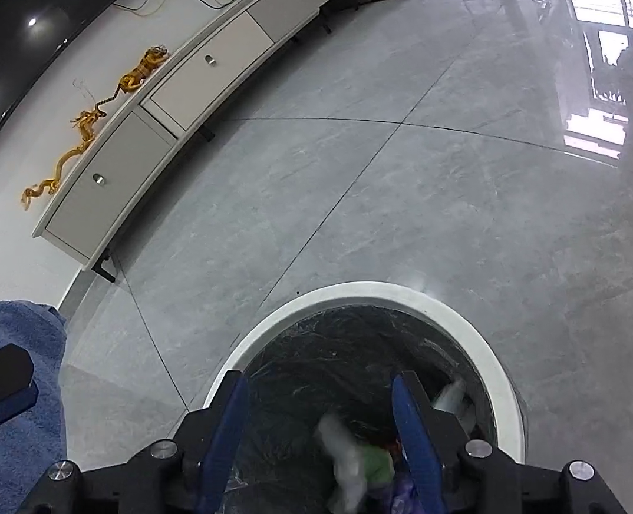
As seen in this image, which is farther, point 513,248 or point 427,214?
point 427,214

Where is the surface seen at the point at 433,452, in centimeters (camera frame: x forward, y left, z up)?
(7.6, -2.9, -4.8)

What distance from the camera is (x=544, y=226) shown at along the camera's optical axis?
479mm

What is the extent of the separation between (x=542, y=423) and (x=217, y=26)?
162.3 centimetres

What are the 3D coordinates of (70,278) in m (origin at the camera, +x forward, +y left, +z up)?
(1.461, 1.191, -0.080)

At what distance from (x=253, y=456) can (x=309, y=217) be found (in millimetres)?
581

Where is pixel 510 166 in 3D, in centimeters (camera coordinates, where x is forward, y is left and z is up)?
(57.4, -34.7, 16.9)

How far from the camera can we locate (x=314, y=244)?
74.7 centimetres

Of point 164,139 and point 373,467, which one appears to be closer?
point 373,467

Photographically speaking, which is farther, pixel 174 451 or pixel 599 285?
pixel 599 285

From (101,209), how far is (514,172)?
1349 mm

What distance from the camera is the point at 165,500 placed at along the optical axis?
62 mm

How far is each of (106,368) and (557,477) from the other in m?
1.25

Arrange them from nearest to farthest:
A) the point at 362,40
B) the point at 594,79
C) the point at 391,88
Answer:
the point at 594,79 → the point at 391,88 → the point at 362,40

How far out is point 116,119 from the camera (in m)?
1.15

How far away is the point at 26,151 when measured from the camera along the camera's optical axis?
3.751 feet

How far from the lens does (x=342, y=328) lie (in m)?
0.29

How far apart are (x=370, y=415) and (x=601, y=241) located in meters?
0.41

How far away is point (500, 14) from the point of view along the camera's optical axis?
0.89m

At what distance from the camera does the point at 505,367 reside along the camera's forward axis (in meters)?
0.41

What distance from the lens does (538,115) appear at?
59.6 cm

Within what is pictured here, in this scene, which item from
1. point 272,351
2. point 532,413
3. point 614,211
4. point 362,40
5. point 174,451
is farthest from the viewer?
point 362,40

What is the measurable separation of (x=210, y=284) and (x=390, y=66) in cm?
85.5
